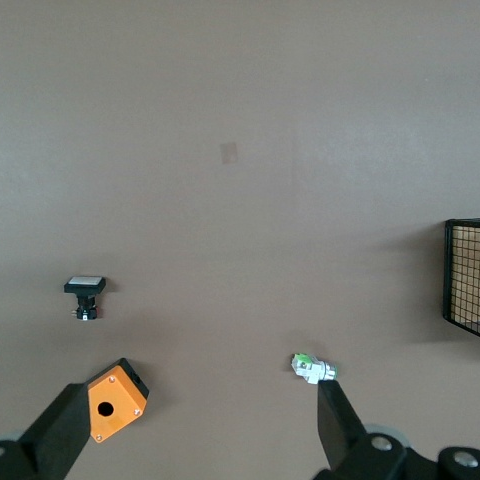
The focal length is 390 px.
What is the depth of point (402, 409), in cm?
61.6
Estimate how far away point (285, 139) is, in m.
0.563
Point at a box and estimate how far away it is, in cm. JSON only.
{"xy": [115, 403], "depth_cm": 52.4}
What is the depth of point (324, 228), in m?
0.580
